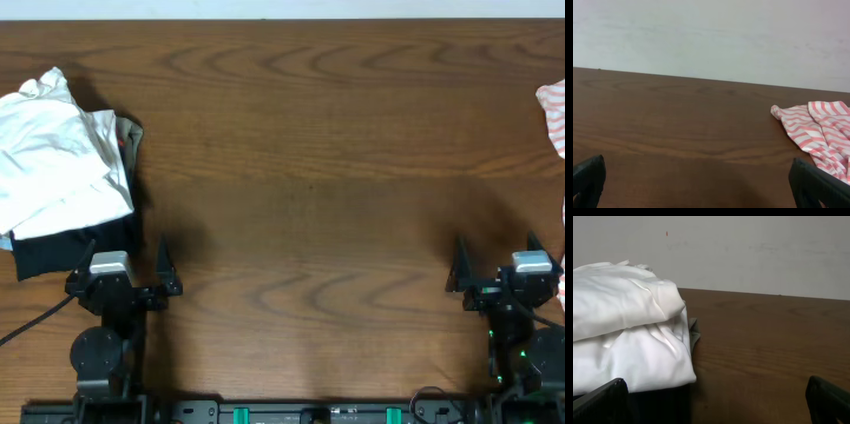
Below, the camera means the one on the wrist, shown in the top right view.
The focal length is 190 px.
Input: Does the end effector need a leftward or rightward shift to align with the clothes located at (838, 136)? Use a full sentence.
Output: In this image, the clothes located at (838, 136) sits on the gripper's right.
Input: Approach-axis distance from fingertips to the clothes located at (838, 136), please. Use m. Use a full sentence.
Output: The forward distance from the fingertips along the approach axis to the clothes located at (838, 136) is 0.250 m.
